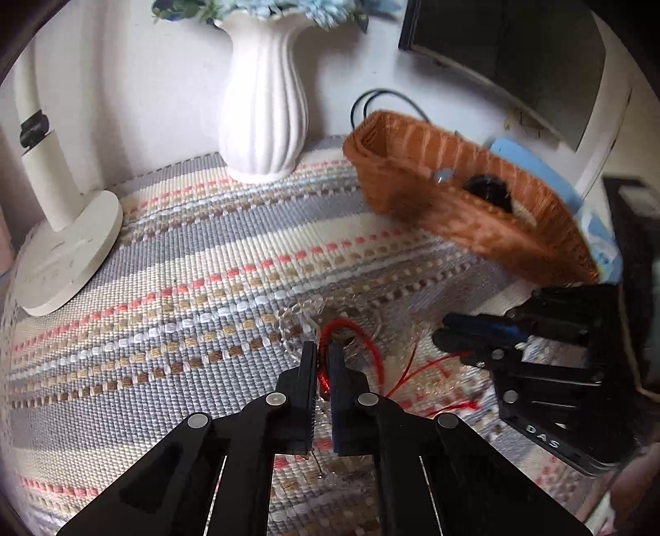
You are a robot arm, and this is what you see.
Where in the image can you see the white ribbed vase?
264,103
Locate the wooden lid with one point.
No wooden lid in view
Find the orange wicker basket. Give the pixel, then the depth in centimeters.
412,197, 18.2 centimetres
